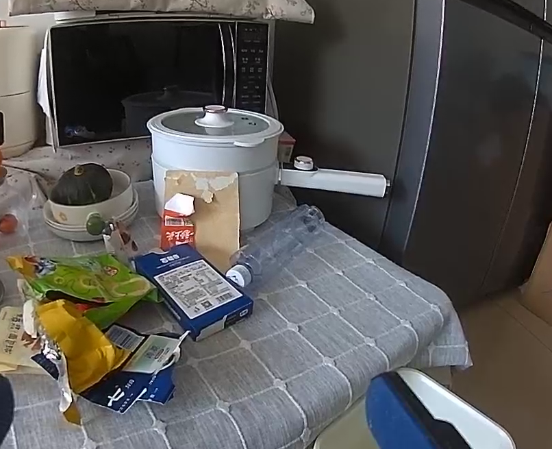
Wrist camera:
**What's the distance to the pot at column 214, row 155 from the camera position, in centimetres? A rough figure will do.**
63 cm or so.

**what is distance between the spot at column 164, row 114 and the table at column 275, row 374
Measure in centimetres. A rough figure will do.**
Around 51 cm.

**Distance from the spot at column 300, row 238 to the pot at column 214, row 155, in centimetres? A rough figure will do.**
It's about 22 cm.

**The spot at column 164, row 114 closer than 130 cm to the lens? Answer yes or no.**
Yes

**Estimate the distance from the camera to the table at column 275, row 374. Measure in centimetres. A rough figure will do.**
The camera is 45 cm from the table at column 275, row 374.

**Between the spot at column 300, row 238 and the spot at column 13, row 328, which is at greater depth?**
Looks like the spot at column 300, row 238.

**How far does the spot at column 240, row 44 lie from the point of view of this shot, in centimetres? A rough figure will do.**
Maybe 81 cm.

